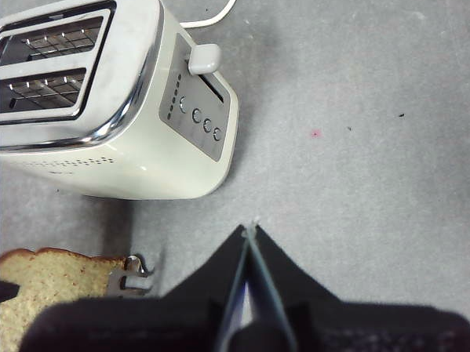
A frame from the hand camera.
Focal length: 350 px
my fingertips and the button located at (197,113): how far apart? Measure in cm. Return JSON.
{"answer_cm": 21.0}

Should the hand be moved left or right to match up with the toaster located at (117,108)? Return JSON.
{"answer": "left"}

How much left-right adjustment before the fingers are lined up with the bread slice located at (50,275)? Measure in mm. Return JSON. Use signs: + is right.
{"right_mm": -170}

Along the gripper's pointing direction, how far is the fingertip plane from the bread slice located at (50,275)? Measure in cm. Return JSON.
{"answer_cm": 12.8}

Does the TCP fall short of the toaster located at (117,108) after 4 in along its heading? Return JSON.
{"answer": true}

